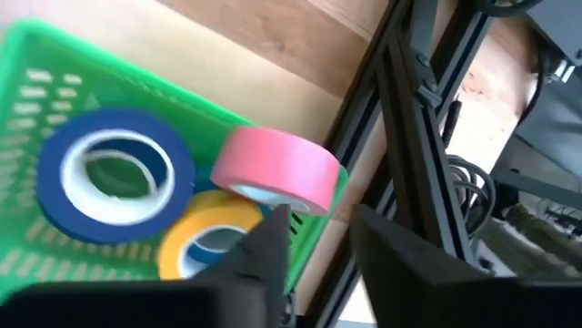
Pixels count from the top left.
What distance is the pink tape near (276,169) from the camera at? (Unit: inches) About 4.7 in
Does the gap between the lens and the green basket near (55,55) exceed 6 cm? Yep
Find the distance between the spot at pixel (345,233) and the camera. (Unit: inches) About 9.6 in
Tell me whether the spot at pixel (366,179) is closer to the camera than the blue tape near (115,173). Nope
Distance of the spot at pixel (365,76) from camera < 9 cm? Nope
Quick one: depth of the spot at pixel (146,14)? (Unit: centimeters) About 15.9 cm
